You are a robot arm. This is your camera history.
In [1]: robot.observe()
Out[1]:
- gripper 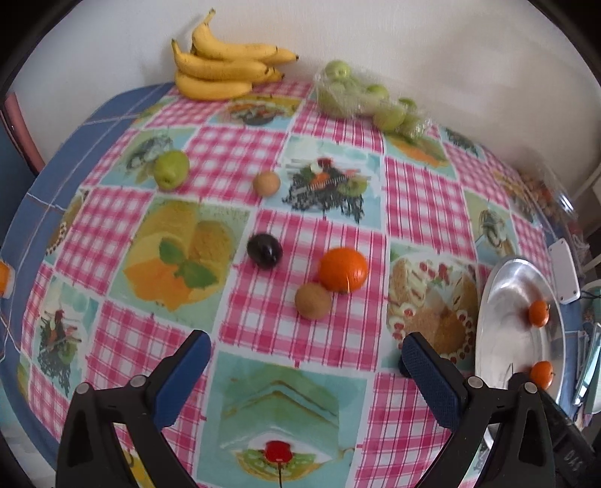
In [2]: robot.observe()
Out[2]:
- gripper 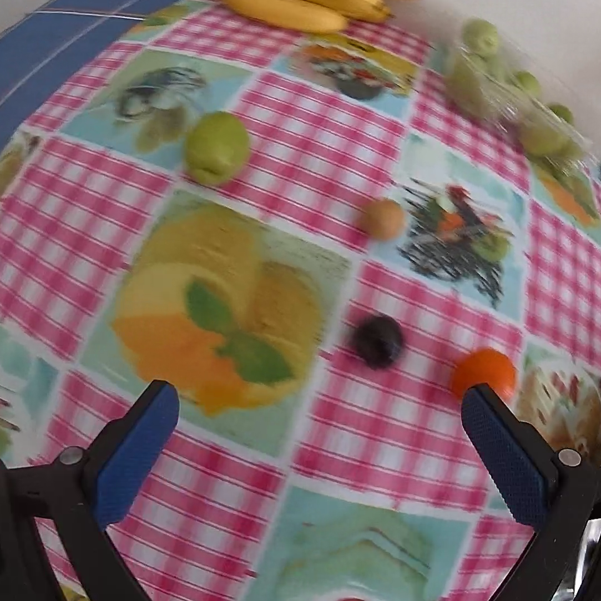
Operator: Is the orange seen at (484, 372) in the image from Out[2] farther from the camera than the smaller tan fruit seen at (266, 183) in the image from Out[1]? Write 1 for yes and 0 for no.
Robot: 0
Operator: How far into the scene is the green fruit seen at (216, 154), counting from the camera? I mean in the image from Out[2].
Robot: 163 mm.
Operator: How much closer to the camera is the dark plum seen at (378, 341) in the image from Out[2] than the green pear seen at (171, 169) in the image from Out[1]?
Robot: 28 mm.
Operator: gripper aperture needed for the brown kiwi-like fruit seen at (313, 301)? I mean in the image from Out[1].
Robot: 26 mm.
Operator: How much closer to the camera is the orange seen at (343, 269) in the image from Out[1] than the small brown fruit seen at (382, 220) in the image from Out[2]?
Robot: 27 mm.
